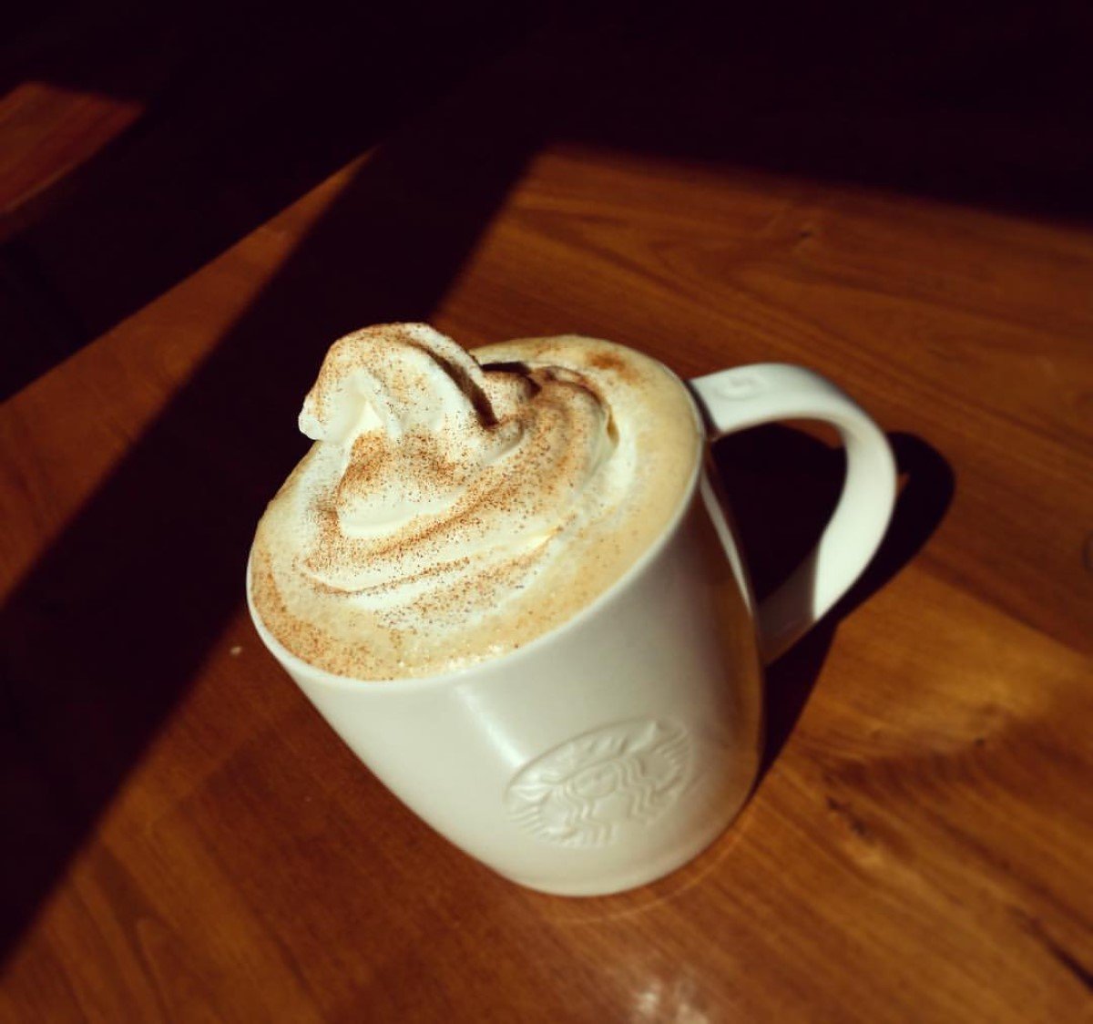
The distance from the camera to the mug handle at [853, 503] comes out to 37.8 cm.
Point [580, 208] sits deeper in the scene than the white ceramic mug at [619, 683], by 23.6 cm.
Comparing the coffee drink at [465, 497] with point [891, 735], the nearer to the camera is the coffee drink at [465, 497].
From the lens, point [393, 420] is about 34.8 cm away.
The depth of point [684, 518] is 32.6 cm.
The distance from the mug handle at [853, 503] to point [580, 208] is 21.5 cm.
